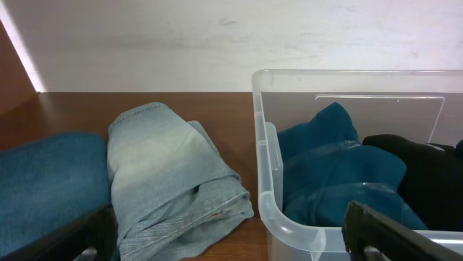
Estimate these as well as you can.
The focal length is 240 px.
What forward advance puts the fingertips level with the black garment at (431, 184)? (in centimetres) In the pointing direction, the distance still to close between the jaws and the black garment at (431, 184) is 12.0 cm.
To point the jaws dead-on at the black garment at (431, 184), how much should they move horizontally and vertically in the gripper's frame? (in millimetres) Aligning the claw with the black garment at (431, 184) in the tool frame takes 205 mm to the right and 82 mm down.
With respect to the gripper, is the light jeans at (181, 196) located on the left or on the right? To reach the light jeans at (181, 196), the hand has to go left.
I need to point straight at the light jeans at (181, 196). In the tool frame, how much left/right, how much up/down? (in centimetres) The sideways and vertical offset from the gripper's axis to the light jeans at (181, 196) is 5.6 cm to the left and 10.7 cm down.
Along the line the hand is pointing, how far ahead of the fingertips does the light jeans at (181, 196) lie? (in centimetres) Ignoring sideways offset, the light jeans at (181, 196) is ahead of the fingertips along the gripper's pointing direction by 13.1 cm.
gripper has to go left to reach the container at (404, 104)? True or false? false
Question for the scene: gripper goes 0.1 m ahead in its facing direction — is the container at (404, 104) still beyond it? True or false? true
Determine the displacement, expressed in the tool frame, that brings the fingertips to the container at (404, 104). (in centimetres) The TCP reaches the container at (404, 104) after a tool-frame translation of 26.3 cm to the right, 4.7 cm down and 26.8 cm forward.
